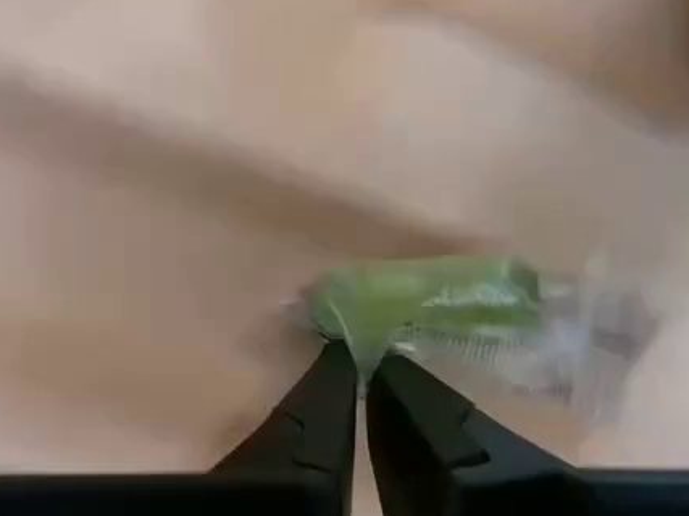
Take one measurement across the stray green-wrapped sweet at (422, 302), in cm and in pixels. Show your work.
Real size ≈ 4.8 cm
Endpoints: (324, 335), (528, 267)
Size in pixels = √((528 − 324)² + (335 − 267)²) = 215 px
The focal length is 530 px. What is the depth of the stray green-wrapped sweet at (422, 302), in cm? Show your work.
Distance = focal length × real size ÷ size in pixels = 530 × 4.8 ÷ 215 = 11.8 cm
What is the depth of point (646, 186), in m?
0.113
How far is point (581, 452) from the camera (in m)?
0.142
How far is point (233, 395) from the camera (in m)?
0.124
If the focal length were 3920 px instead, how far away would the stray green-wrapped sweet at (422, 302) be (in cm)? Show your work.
Distance = focal length × real size ÷ size in pixels = 3920 × 4.8 ÷ 215 = 87.5 cm
